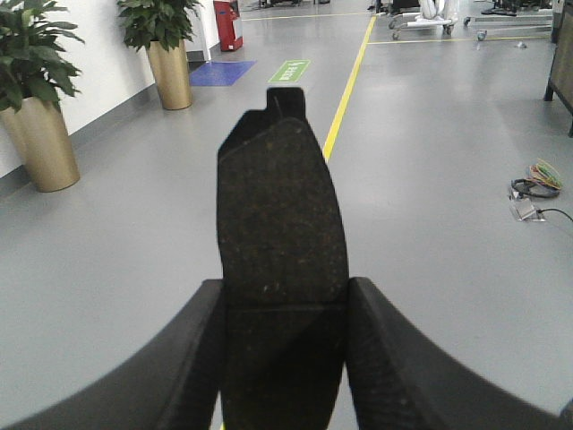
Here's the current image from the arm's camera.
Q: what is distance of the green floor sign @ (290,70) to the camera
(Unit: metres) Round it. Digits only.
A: 4.32
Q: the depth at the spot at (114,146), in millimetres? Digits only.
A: 3007
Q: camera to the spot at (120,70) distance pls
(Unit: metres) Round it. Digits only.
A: 3.39
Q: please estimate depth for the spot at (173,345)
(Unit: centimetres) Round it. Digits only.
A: 9
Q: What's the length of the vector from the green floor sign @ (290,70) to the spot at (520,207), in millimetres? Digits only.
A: 2850
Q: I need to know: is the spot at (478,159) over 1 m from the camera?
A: Yes
